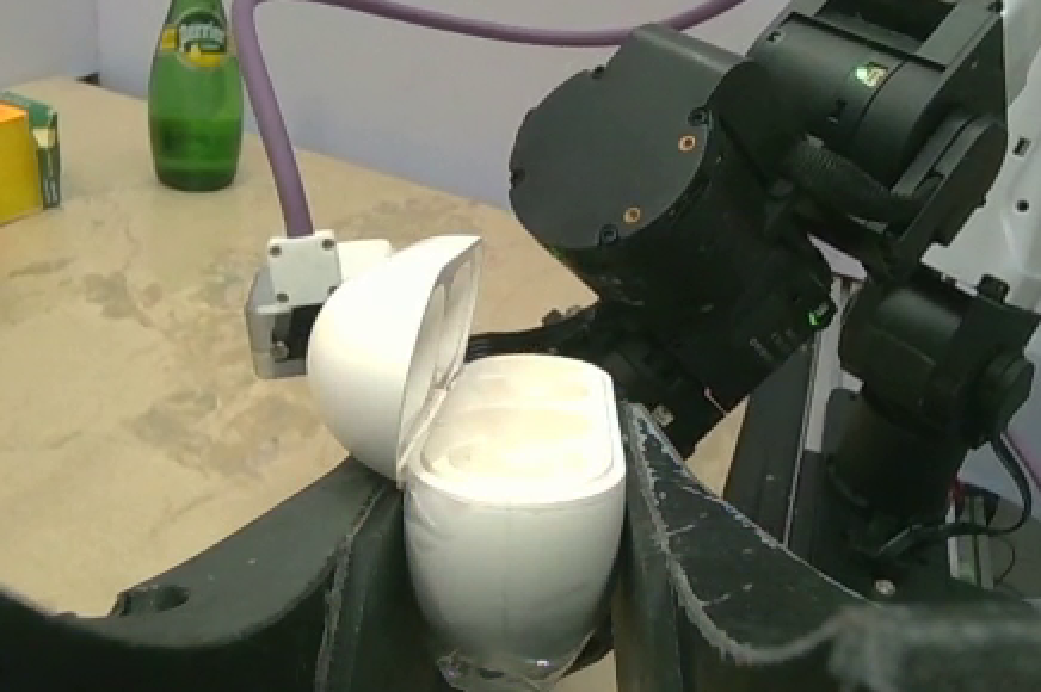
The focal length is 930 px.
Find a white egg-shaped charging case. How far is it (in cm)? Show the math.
Location: (502, 445)
Endpoints: (392, 255), (587, 632)
Size in the image = sqrt((587 - 392)**2 + (632 - 255)**2) = 424 px
Actual size ~ 5.1 cm
Depth = focal length * actual size / size in the image = 930 * 5.1 / 424 = 11.2 cm
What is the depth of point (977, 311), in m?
0.418
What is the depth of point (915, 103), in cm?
27.0
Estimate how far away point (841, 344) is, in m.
0.465
